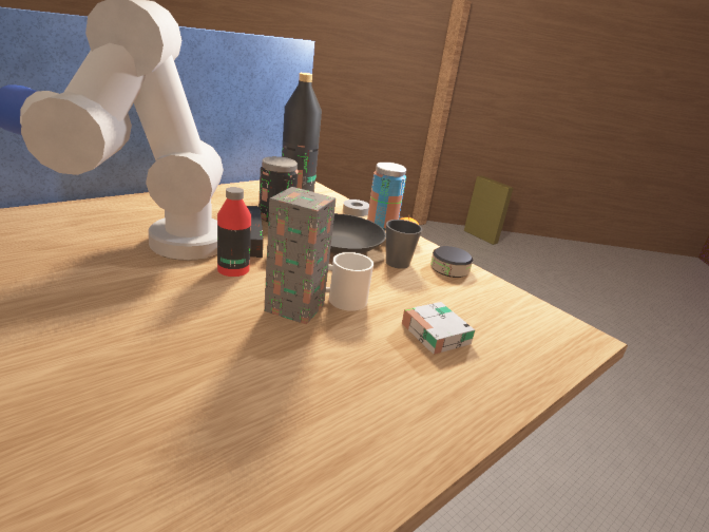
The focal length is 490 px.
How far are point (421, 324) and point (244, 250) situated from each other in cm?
34.1

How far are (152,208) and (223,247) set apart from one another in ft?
1.14

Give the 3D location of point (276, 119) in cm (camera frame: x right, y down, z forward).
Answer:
(-21.1, -40.1, 136.1)

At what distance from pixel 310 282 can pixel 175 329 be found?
209 mm

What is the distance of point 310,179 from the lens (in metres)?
1.23

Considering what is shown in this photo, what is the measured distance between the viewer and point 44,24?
95.6cm

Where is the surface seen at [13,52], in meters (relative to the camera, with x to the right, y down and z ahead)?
(-0.632, -0.397, 0.944)

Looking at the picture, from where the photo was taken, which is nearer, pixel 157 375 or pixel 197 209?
pixel 157 375

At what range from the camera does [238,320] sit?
2.547 feet

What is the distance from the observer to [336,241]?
3.536ft

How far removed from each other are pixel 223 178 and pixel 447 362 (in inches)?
33.75

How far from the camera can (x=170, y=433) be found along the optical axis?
56.5 centimetres

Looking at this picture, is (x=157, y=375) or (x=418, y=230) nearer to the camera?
(x=157, y=375)

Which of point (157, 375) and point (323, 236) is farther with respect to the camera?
point (323, 236)

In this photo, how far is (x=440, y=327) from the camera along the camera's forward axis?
0.77 meters

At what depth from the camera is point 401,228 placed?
1.03 meters

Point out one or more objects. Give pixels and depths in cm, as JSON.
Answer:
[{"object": "box", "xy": [438, 327], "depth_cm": 77.2}, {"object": "can", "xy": [452, 262], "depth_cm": 98.4}, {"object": "bottle", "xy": [303, 131], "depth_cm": 115.7}]

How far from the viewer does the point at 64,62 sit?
39.40 inches
